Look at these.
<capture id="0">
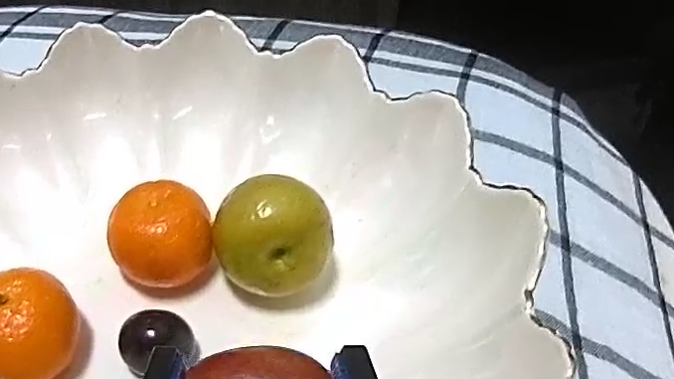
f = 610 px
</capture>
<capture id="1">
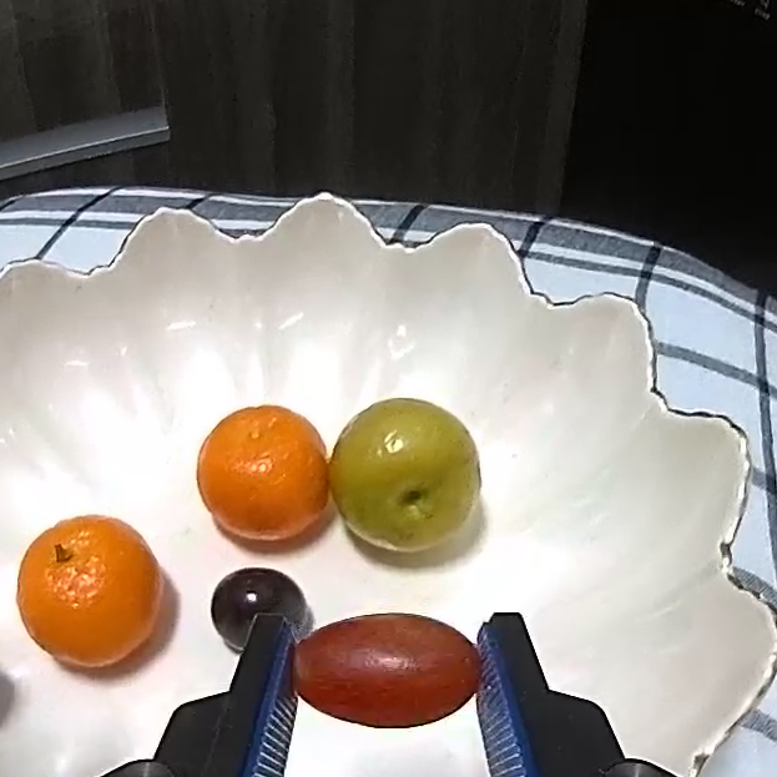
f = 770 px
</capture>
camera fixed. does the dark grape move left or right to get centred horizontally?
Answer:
right
